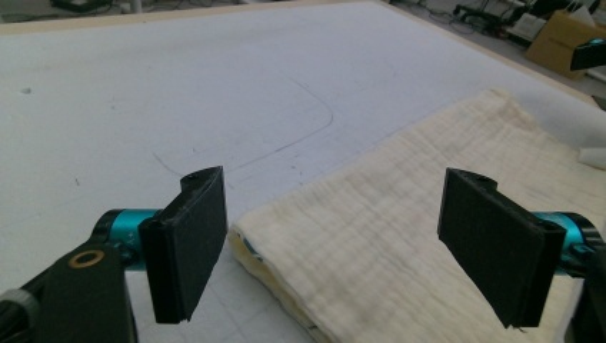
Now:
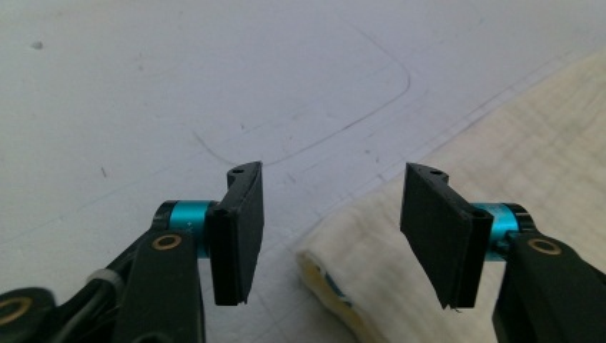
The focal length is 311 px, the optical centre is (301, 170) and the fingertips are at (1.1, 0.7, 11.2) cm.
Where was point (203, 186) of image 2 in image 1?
[159, 192]
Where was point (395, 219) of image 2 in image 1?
[302, 207]
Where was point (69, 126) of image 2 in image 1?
[50, 149]
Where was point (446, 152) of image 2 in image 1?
[352, 164]
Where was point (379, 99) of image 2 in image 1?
[307, 130]
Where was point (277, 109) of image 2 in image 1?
[223, 137]
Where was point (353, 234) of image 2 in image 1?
[270, 217]
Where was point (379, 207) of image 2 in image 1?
[291, 199]
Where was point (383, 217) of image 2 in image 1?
[294, 205]
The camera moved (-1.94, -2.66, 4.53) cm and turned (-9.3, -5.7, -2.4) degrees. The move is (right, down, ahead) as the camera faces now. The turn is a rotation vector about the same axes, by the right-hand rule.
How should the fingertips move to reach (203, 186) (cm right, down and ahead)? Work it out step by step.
Match in image 1: (159, 192)
Lens distortion: small
Without the rotation = (159, 192) rotated by (9.3, 5.7, 2.4) degrees = (195, 136)
Parallax in y = 136 - 186 = -50 px
Pixels from centre = 136 - 170 = -34 px
Depth = (focal length * move down - pixels from centre * move ahead) / parallax = (311 * (-2.66) - (-34) * 4.53) / (-50) = (-827.26 - (-154.02)) / (-50) = -673.24 / (-50) = 13.5 cm
Right of the camera = (x - centre x) * depth / focal length = (203 - 301) * 13.5 / 311 = -4.3 cm
Down from the camera = (y - centre y) * depth / focal length = (186 - 170) * 13.5 / 311 = 0.7 cm
Offset = (right, down, depth) - fingertips = (-4.3, 0.7, 13.5) - (1.1, 0.7, 11.2) = (-5.4, 0.0, 2.3) cm
Would the fingertips close on that exact spot? no
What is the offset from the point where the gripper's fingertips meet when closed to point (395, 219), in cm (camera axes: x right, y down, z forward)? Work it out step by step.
Match in image 1: (302, 207)
Lens distortion: small
Without the rotation = (302, 207) rotated by (9.3, 5.7, 2.4) degrees = (333, 157)
Parallax in x = 333 - 395 = -62 px
Pixels from centre = 333 - 301 = 32 px
Depth = (focal length * move right - pixels from centre * move ahead) / parallax = (311 * (-1.94) - 32 * 4.53) / (-62) = (-603.34 - 144.96) / (-62) = -748.3 / (-62) = 12.1 cm
Right of the camera = (x - centre x) * depth / focal length = (395 - 301) * 12.1 / 311 = 3.7 cm
Down from the camera = (y - centre y) * depth / focal length = (219 - 170) * 12.1 / 311 = 1.9 cm
Offset = (right, down, depth) - fingertips = (3.7, 1.9, 12.1) - (1.1, 0.7, 11.2) = (2.6, 1.2, 0.9) cm
Would the fingertips close on that exact spot? maybe
